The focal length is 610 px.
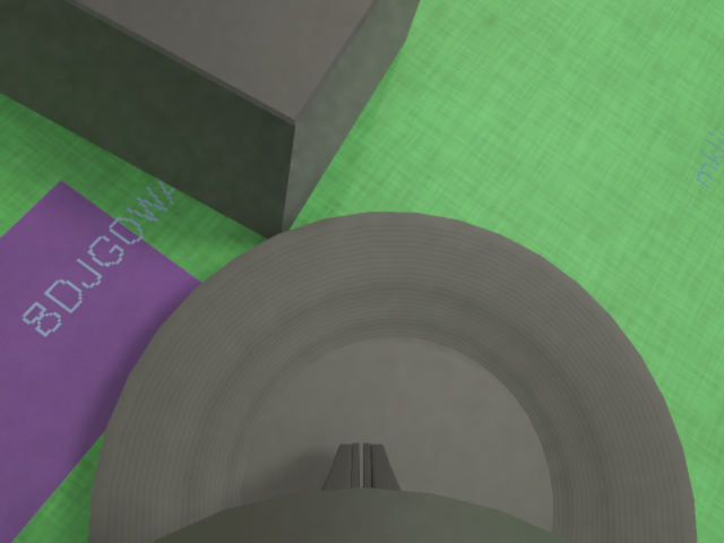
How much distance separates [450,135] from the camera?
0.686ft

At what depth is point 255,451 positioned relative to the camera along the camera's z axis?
0.162 meters

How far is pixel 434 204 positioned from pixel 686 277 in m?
0.090

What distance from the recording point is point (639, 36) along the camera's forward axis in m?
0.239

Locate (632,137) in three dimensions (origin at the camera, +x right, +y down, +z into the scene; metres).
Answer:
(0.099, -0.049, 0.222)

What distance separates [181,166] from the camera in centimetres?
16.8

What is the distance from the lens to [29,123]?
184 millimetres

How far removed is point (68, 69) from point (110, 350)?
73 millimetres

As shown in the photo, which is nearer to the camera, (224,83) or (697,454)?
(224,83)

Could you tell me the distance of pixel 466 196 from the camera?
20.3 cm

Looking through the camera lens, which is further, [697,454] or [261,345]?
[697,454]

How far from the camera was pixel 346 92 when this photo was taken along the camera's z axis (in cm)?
15.7

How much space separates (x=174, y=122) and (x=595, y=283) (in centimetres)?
13.9

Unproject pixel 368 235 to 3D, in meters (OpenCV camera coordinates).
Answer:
(0.002, -0.010, 0.174)

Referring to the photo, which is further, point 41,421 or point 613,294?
point 613,294

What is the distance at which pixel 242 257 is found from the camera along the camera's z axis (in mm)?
164

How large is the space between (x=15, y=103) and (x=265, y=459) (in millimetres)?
131
